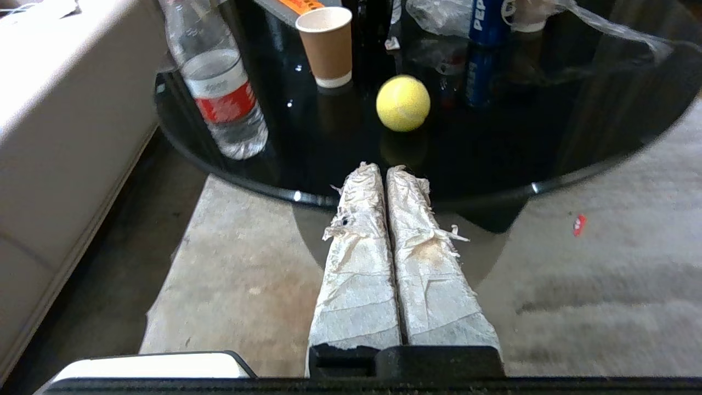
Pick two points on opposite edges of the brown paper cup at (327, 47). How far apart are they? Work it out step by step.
Real size ≈ 6.9 cm
Edge pixels: (304, 47), (351, 47)
Size in pixels = 351 - 304 = 47 px
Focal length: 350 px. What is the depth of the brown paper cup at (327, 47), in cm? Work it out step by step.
Depth = focal length · real size / size in pixels = 350 · 6.9 / 47 = 51.4 cm
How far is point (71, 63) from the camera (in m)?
0.764
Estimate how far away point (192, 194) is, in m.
1.056
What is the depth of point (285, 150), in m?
0.460
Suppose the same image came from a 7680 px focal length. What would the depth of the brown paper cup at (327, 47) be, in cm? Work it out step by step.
Depth = focal length · real size / size in pixels = 7680 · 6.9 / 47 = 1127.5 cm
